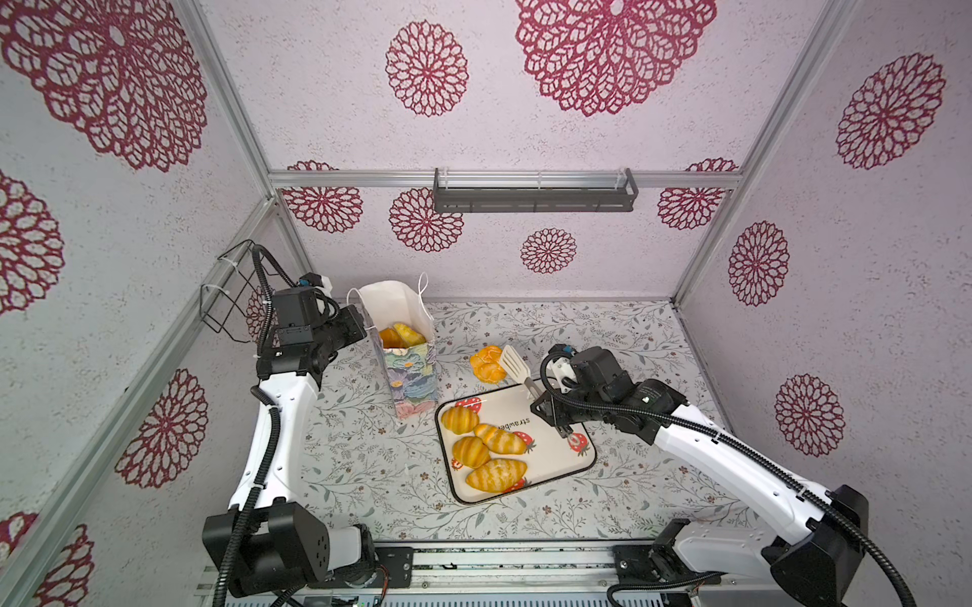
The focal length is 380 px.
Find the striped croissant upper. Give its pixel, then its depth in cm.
(408, 335), 95.2 cm
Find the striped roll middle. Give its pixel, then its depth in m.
(507, 442), 0.894 m
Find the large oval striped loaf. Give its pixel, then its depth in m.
(496, 475), 0.832 m
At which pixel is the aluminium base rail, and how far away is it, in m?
(585, 574), 0.763 m
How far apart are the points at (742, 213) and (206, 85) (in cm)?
127.3
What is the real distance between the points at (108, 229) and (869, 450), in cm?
130.0
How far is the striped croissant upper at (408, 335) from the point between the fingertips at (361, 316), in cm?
17.7
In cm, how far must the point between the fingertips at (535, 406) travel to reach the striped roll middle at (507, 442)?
17.6
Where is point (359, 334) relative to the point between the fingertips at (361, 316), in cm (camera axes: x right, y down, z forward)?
2.8, 3.8, -9.8
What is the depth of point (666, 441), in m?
0.507
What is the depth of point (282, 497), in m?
0.410
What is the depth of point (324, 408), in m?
0.994
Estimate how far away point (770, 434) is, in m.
0.896
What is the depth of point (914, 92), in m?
0.594
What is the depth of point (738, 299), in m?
1.011
